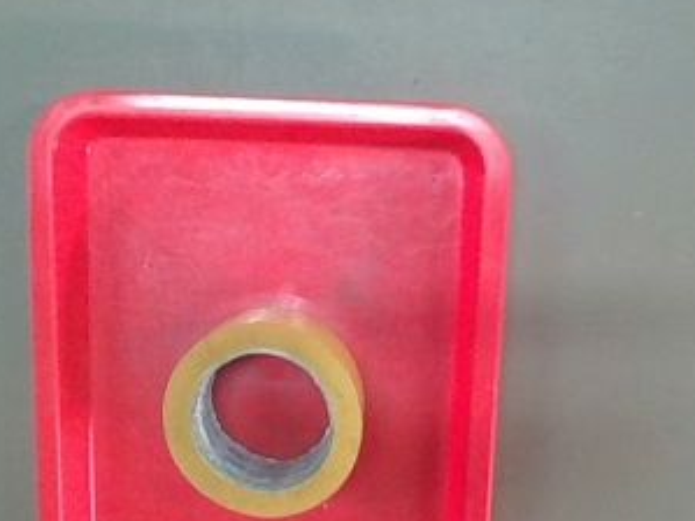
How wide does the tape at pixel <252, 484> measure (centimeters)? Format: JSON Answer: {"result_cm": 10.9}
In this picture, how far from the camera is the tape at pixel <252, 484> (centimeters)? Format: JSON Answer: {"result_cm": 51.1}
How far back from the lens is the red tray at pixel <187, 212> (centimeters)? Format: JSON Answer: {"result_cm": 52.7}
